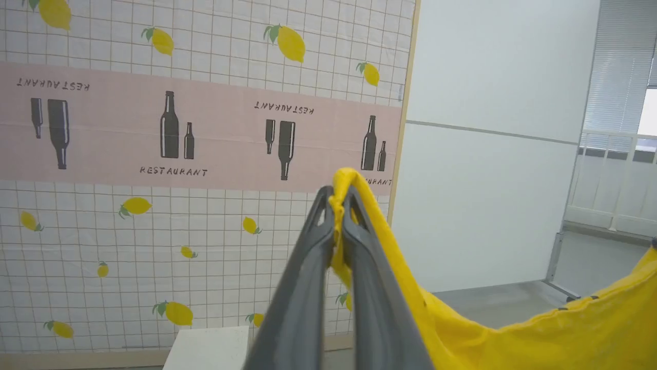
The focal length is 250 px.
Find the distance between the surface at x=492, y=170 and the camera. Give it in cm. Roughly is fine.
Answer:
114 cm
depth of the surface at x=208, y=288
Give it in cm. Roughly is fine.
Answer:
76 cm
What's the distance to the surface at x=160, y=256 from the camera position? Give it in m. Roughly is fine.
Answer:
0.71 m
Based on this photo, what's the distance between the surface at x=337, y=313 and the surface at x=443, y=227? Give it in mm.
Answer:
610 mm
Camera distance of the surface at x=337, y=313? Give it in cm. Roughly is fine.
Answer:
88 cm
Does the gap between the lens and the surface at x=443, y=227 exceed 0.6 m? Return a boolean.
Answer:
true
